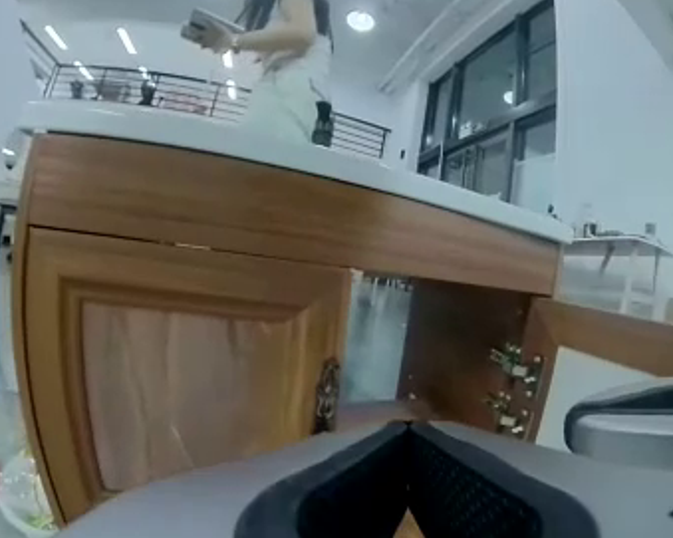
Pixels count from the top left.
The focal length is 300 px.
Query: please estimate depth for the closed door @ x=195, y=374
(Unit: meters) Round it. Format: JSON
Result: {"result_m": 0.24}
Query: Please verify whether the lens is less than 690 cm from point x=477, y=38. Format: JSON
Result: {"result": true}
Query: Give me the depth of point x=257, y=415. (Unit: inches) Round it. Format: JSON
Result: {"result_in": 10}
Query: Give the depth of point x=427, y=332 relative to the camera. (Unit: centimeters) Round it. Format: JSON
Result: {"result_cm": 61}
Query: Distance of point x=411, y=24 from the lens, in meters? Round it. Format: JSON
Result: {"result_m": 4.24}
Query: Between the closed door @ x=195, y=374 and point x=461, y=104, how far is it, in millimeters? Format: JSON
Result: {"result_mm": 5472}
